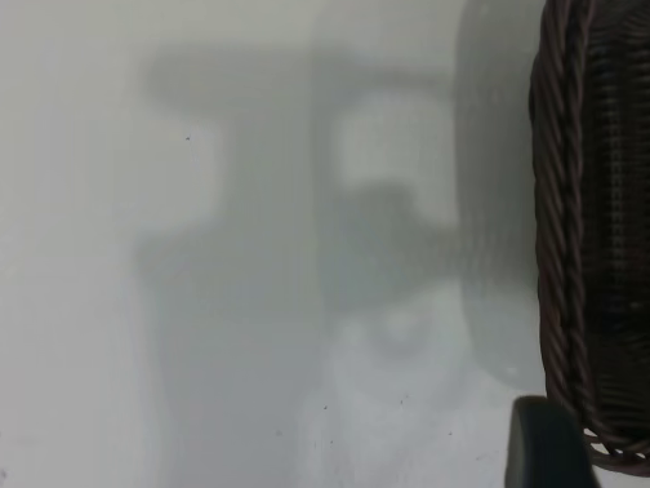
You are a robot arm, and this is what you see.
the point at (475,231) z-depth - 387 millimeters
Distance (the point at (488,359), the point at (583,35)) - 183 millimeters
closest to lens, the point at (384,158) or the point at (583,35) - the point at (583,35)
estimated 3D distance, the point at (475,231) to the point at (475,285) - 27 millimeters
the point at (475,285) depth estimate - 390 millimeters
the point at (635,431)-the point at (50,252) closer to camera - the point at (635,431)
